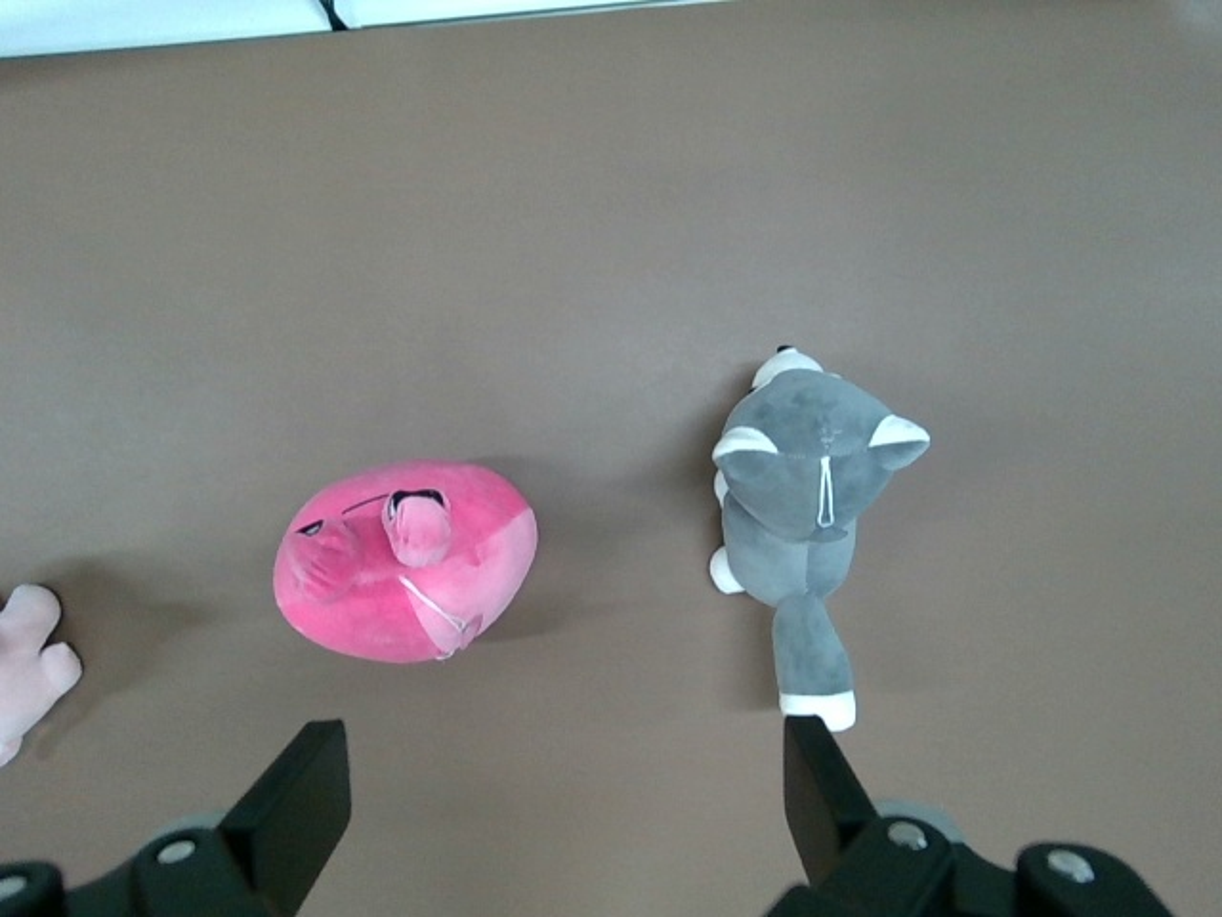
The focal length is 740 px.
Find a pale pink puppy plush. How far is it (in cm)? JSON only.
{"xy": [35, 677], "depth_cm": 58.3}
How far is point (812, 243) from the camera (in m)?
0.614
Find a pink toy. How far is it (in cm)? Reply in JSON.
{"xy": [409, 554], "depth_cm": 43.9}
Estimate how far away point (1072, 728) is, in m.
0.637
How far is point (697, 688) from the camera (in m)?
0.632
